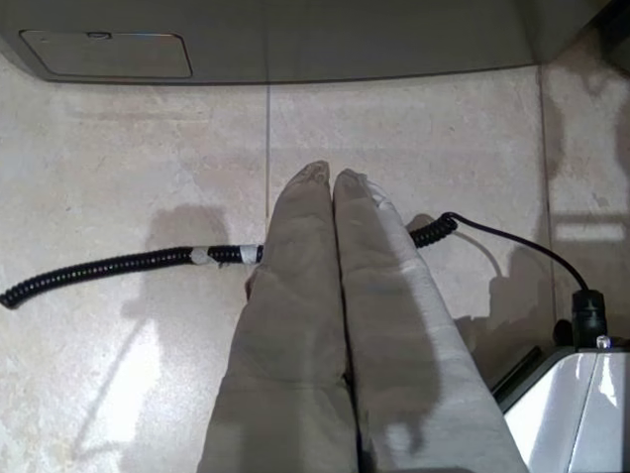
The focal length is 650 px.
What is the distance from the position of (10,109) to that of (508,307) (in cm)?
62.7

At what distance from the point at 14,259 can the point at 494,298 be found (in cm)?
55.3

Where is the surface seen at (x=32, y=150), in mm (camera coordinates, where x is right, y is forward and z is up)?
(-333, 745, 102)

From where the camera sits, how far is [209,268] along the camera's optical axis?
2.436 ft

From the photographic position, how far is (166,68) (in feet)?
2.311

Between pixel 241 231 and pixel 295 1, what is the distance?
276 mm

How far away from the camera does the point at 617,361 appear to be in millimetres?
533

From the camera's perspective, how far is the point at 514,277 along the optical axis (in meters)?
0.770

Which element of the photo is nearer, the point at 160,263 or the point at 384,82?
the point at 160,263

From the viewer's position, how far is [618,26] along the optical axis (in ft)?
2.527

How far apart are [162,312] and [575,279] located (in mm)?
451

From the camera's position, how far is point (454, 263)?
30.19 inches

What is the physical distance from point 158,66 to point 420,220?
34.3cm

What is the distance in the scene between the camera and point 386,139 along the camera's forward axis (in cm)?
78.3

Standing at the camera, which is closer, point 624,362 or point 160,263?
point 624,362

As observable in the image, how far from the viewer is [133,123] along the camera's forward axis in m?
0.761

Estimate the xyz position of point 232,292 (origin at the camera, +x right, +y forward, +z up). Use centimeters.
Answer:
(-9.6, 74.1, -6.2)

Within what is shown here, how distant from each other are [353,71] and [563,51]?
0.271m

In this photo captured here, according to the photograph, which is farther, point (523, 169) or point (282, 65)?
point (523, 169)

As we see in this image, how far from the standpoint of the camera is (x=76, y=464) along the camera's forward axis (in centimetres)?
69.6

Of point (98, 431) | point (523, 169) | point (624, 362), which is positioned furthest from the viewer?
point (523, 169)

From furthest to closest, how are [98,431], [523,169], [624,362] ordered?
[523,169] > [98,431] > [624,362]

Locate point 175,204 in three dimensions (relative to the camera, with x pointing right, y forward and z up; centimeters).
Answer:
(-16.3, 75.1, 3.8)
